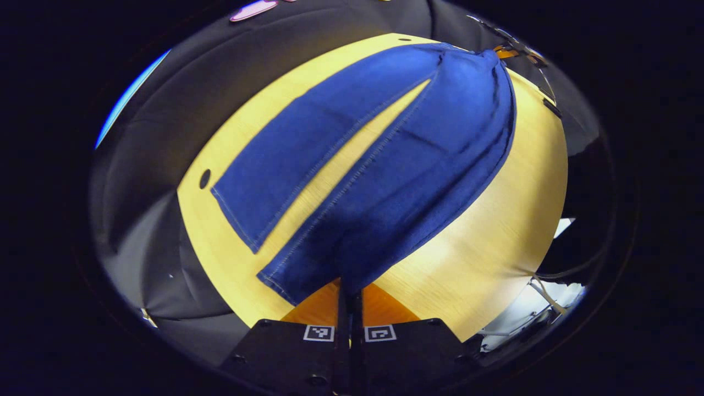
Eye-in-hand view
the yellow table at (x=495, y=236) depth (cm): 17.2
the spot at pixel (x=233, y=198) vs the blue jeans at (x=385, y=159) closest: blue jeans at (x=385, y=159)
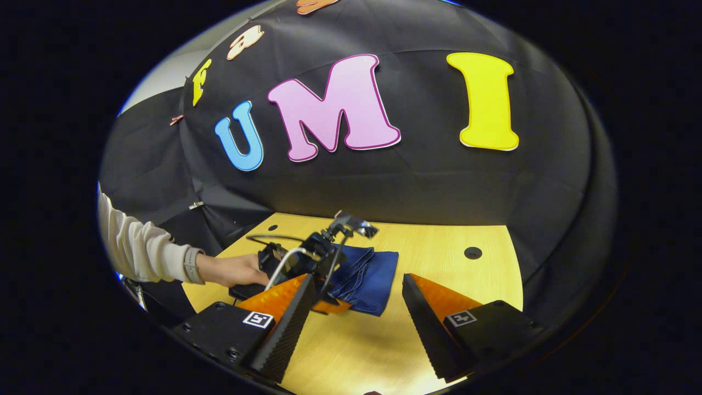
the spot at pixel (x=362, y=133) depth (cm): 42.3
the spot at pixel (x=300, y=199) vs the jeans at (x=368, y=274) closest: jeans at (x=368, y=274)
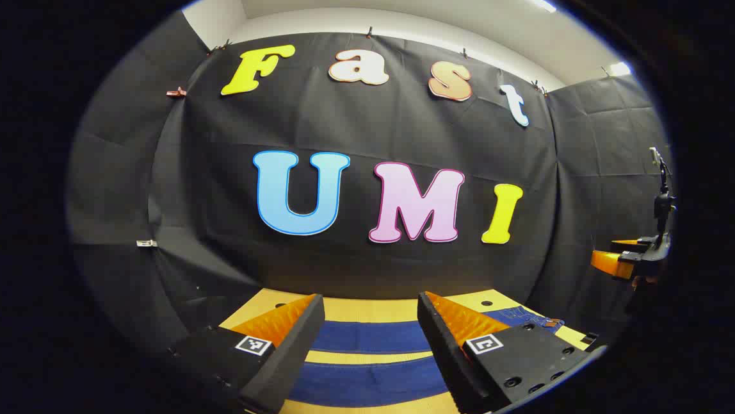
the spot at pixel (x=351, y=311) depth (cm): 67.0
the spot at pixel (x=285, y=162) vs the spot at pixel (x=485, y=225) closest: spot at pixel (x=285, y=162)
